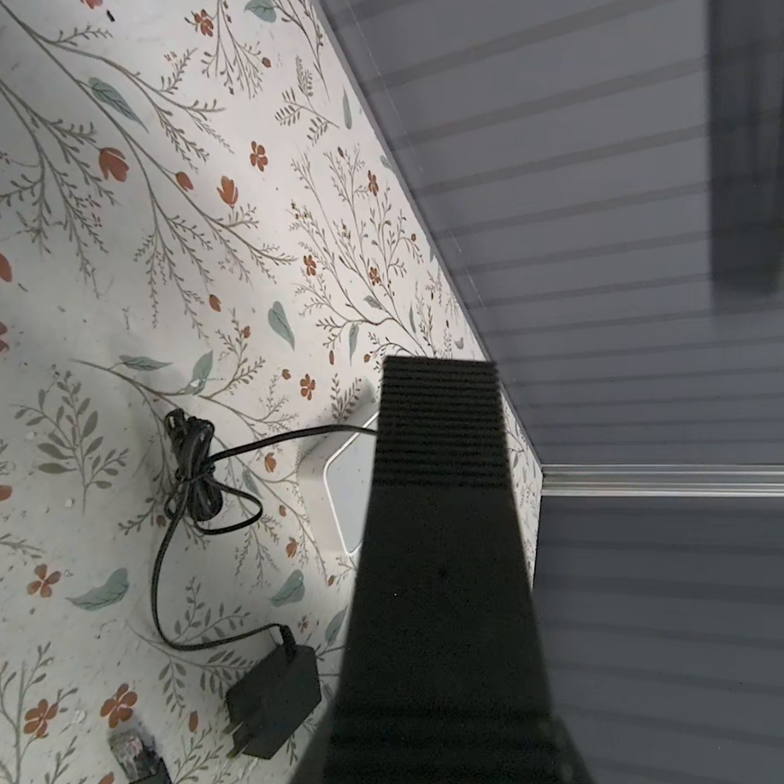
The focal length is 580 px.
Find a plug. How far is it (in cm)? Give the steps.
Location: (274, 695)
Edges: (243, 678), (299, 725)
Size in pixels = √((299 − 243)² + (725 − 678)²) = 73 px
Physical size ≈ 4.3 cm
Distance from the camera = focal length × physical size / size in pixels = 580 × 4.3 / 73 = 34.2 cm
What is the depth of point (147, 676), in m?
0.27
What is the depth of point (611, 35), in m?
0.45
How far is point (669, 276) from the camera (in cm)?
63.6
